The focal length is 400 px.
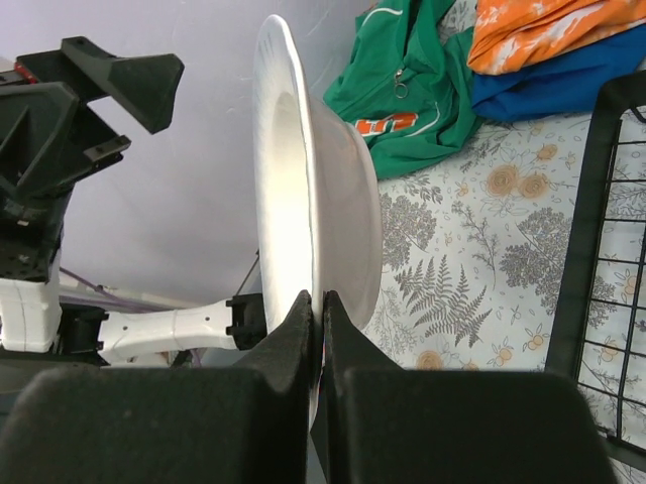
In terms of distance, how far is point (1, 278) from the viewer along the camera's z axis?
392 mm

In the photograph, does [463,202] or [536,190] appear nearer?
[536,190]

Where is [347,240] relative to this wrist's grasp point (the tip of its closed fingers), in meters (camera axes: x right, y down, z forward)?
(0.011, -0.021, 0.003)

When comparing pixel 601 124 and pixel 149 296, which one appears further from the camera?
pixel 149 296

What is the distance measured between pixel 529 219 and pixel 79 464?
0.46 metres

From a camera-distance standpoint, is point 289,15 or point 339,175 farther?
point 289,15

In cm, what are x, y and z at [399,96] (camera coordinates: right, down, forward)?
(10.8, -21.4, 56.4)

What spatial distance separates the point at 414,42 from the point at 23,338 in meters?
0.63

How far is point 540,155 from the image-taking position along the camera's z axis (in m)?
0.43

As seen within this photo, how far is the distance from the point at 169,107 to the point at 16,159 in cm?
11.4

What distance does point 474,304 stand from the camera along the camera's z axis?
0.45m

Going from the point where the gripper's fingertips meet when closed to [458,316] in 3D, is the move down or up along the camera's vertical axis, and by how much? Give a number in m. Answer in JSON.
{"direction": "down", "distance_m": 0.062}

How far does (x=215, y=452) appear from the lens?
0.098ft

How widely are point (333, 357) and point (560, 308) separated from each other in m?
0.29

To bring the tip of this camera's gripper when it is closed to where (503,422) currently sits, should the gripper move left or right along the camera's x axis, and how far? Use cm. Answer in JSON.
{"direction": "right", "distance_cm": 1.6}

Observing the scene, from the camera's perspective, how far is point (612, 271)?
346mm

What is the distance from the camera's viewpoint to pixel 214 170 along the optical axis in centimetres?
78.3

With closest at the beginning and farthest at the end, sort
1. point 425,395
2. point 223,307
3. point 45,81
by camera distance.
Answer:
point 425,395
point 45,81
point 223,307

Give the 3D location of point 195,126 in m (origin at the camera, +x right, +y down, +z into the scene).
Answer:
(-0.234, -0.219, 0.721)

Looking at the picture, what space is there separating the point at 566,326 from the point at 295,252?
8.97 inches

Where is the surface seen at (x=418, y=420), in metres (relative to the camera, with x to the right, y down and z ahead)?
(0.008, 0.014, 0.031)

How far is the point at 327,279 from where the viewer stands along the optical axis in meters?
0.13

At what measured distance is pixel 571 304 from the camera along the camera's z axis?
0.32m

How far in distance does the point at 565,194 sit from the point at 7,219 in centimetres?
52.8

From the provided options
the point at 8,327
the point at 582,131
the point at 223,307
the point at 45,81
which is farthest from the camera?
the point at 223,307

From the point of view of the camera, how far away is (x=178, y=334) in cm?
58.3

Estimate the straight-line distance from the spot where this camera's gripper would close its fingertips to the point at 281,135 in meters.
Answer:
0.14
